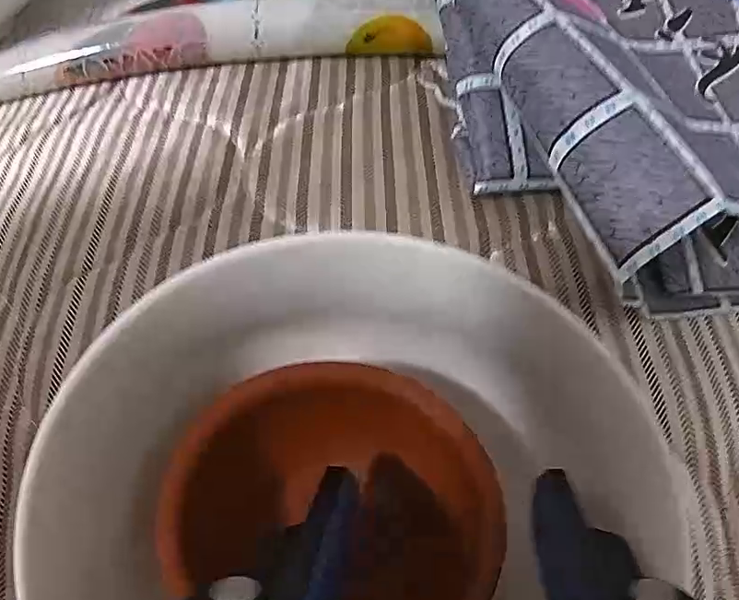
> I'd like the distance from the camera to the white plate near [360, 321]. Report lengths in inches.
Around 4.7 inches.
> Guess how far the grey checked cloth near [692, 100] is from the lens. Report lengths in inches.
Around 7.2 inches.
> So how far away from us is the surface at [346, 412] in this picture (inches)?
Around 4.5 inches.
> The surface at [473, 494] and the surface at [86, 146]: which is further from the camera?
The surface at [86, 146].
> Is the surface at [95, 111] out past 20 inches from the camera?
No.
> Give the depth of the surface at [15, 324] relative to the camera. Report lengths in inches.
Around 6.9 inches.
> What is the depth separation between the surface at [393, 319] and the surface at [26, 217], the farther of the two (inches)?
Around 3.2 inches.
